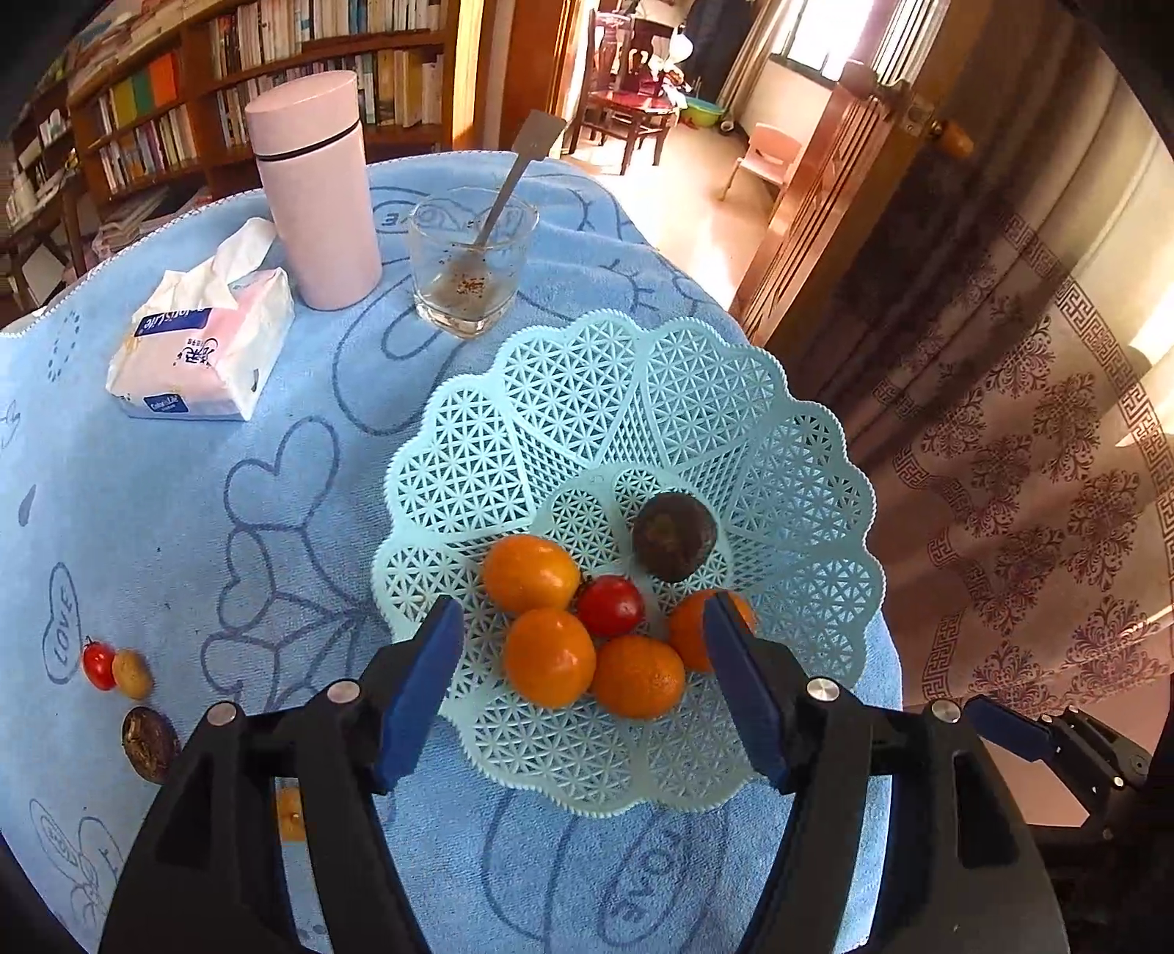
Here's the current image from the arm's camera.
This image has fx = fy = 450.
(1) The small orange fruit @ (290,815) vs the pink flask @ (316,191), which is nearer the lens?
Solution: the small orange fruit
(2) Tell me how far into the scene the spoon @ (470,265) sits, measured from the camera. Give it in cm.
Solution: 21.1 cm
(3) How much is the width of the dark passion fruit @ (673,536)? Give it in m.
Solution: 0.037 m
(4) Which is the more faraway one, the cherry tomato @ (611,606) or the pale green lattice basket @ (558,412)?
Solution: the pale green lattice basket
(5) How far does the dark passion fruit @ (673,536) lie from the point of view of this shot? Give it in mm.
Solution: 193 mm
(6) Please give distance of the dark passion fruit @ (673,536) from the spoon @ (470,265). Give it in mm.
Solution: 169 mm
